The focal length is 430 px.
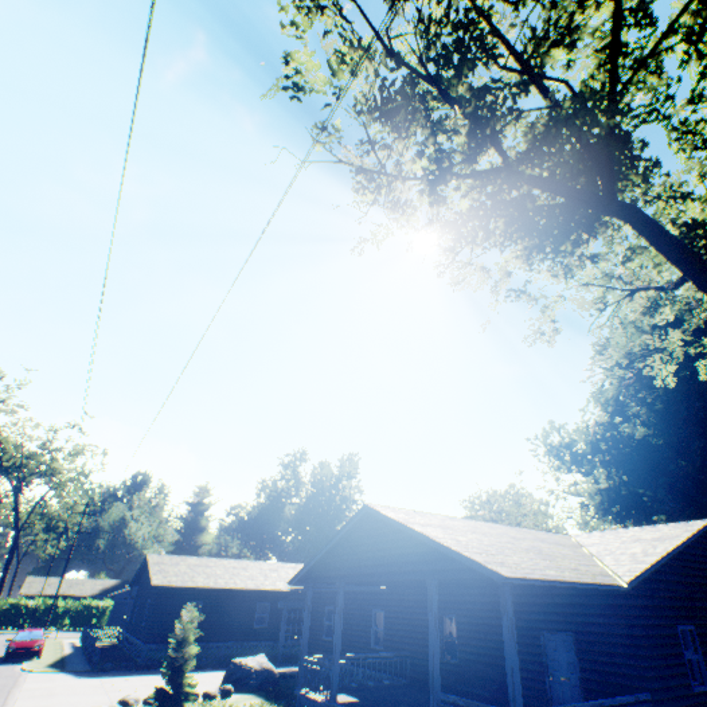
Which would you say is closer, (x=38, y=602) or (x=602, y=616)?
(x=602, y=616)

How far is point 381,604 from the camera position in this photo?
20.3m

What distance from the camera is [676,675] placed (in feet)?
35.1

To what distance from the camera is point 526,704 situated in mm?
12646

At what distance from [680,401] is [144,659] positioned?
37.3 m

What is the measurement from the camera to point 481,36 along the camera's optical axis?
6.75 meters

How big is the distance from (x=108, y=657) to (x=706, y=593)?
3547 centimetres

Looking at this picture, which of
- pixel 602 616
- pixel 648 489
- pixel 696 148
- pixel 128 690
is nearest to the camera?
pixel 696 148

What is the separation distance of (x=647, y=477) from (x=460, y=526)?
66.2 ft

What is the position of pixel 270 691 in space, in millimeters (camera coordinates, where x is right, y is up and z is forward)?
(-3819, -16125, 20254)

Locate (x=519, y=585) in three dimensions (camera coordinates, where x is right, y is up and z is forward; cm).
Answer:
(532, -737, 1300)

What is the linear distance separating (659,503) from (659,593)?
15438 millimetres

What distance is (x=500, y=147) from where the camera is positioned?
10.2m

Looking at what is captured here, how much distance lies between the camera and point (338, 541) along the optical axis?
589 inches

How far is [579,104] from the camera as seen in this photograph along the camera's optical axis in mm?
6802

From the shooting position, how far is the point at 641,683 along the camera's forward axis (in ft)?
33.5

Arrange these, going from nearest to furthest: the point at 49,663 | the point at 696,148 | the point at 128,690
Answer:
the point at 696,148 → the point at 128,690 → the point at 49,663

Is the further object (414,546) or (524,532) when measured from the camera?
(524,532)

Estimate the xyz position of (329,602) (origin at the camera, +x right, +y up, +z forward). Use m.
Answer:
(-1.21, -14.30, 24.26)

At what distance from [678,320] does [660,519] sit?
44.0 ft

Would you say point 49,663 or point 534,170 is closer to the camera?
point 534,170

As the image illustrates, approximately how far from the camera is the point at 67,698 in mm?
18253

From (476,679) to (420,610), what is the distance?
147 inches
